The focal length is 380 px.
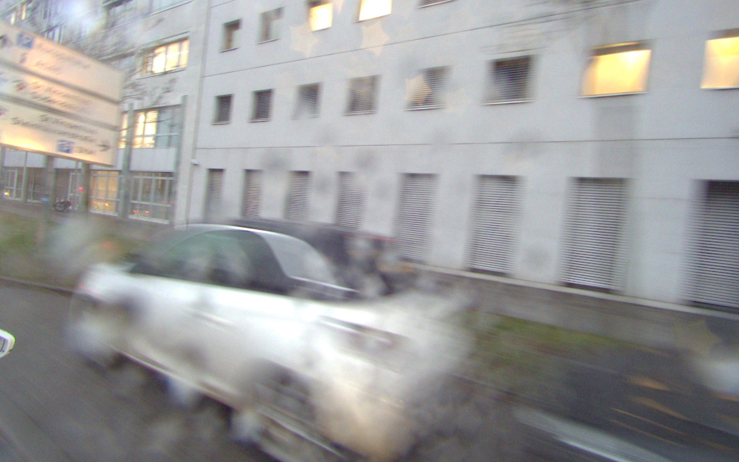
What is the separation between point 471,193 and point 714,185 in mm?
5961

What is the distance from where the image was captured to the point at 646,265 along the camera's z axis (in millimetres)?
9578

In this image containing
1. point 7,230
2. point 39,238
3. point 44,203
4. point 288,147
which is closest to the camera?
point 39,238

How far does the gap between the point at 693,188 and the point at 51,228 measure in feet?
64.1

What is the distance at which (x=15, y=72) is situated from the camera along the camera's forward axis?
27.1 ft

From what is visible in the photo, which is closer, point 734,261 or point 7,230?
point 734,261

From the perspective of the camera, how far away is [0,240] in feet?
31.6

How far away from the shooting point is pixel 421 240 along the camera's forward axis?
12953 millimetres

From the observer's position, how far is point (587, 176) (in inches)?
406

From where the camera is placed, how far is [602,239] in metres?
10.3

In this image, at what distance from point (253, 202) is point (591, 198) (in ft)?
43.7

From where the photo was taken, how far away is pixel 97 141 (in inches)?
383

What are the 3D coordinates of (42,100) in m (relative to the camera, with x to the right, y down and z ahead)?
(-7.53, -3.10, 8.71)

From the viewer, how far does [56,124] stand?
8.98 m

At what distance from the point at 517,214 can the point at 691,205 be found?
13.2 ft

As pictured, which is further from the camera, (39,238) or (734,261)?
(39,238)

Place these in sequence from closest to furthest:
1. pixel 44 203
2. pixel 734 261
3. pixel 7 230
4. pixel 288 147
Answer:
pixel 734 261, pixel 7 230, pixel 288 147, pixel 44 203

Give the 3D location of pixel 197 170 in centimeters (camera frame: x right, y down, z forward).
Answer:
(-886, -348, 1935)

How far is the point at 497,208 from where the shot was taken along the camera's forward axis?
11.7 metres

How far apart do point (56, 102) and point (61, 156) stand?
3.87ft

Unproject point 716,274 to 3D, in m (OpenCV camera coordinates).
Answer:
(8.50, 0.78, 9.36)

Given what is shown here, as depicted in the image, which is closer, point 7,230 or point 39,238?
point 39,238

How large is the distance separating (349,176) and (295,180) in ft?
9.17
